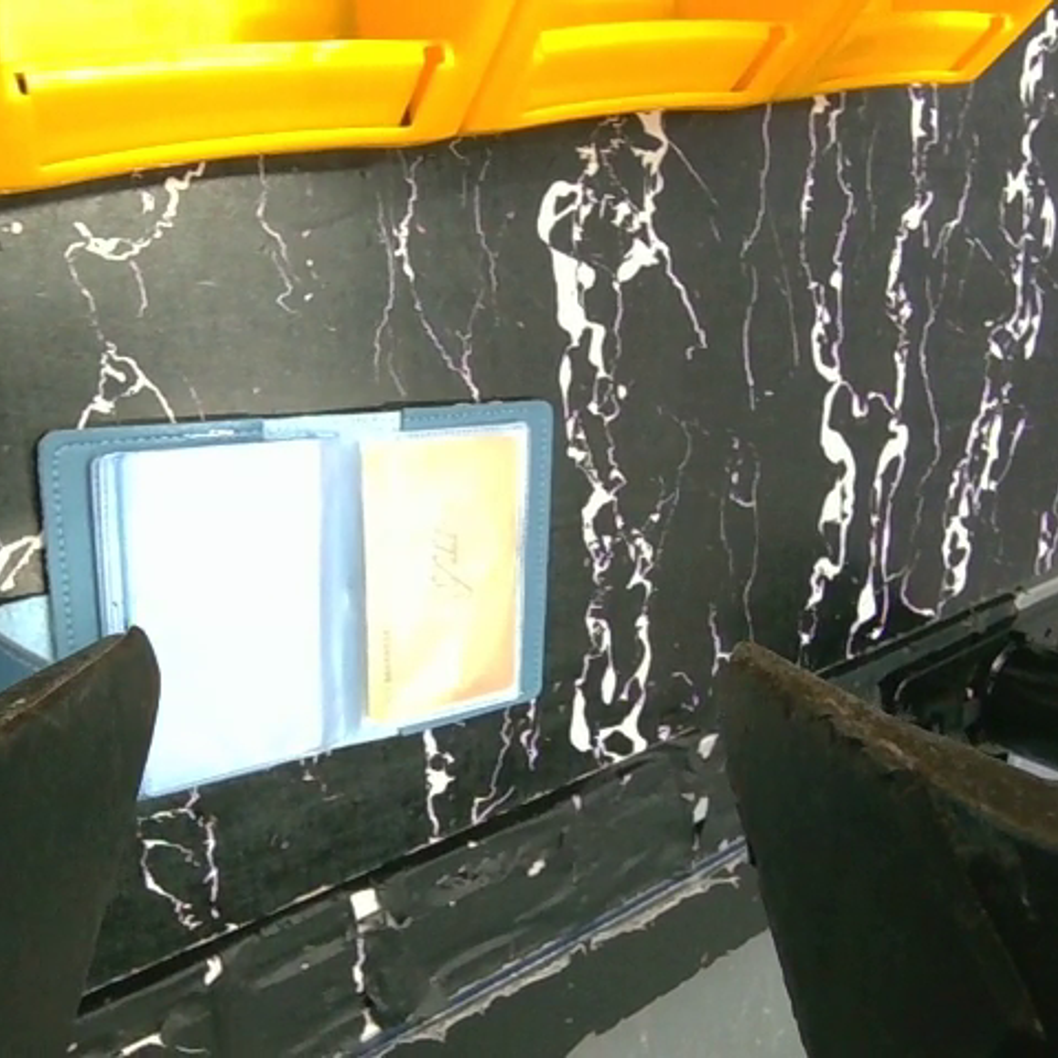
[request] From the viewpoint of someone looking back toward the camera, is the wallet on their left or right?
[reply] Right.
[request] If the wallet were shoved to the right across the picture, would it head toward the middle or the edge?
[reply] The middle.
